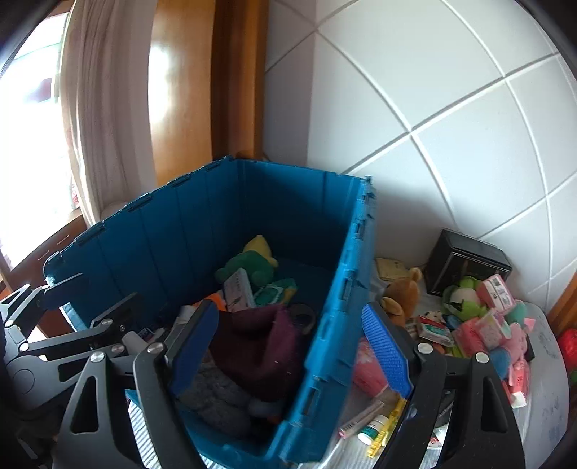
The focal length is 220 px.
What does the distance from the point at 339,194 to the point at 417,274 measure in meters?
0.27

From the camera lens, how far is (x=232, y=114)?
0.54m

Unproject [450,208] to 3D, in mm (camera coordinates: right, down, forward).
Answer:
(499, -108, 543)

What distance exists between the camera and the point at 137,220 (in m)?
0.34

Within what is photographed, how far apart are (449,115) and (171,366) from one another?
71.4 cm

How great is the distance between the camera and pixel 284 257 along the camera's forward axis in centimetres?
69.3

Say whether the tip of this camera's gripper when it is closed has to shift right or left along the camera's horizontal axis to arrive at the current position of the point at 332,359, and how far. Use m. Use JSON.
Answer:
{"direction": "right", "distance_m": 0.029}

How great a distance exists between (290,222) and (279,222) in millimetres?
35

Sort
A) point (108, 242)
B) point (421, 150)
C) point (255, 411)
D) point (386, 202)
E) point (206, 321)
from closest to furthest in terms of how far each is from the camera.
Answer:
point (206, 321)
point (255, 411)
point (108, 242)
point (421, 150)
point (386, 202)

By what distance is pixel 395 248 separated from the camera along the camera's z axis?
683mm

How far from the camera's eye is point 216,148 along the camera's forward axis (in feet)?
1.92

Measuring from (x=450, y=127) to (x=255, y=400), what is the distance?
73.1 centimetres

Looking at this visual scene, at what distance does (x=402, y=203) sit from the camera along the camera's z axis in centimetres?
60.1

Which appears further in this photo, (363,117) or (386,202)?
(386,202)

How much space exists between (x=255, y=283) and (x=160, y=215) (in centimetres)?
25.5

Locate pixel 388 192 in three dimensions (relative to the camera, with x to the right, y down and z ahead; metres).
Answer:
(0.299, -0.153, 0.604)

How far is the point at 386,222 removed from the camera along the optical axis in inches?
25.70

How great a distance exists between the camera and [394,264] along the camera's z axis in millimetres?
685

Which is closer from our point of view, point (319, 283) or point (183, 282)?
point (183, 282)

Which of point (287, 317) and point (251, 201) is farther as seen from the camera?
point (251, 201)

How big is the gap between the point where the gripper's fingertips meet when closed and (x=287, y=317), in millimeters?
114

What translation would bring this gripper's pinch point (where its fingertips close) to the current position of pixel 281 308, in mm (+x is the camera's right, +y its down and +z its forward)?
(-9, 38, 119)

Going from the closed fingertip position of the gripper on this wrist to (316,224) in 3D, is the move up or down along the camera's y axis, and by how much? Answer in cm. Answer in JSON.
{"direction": "up", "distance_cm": 8.9}

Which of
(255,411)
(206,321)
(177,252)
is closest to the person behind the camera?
(206,321)

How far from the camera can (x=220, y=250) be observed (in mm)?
601

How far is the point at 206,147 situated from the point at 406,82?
0.60 m

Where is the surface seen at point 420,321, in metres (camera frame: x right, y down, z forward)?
(0.311, 0.183, 0.432)
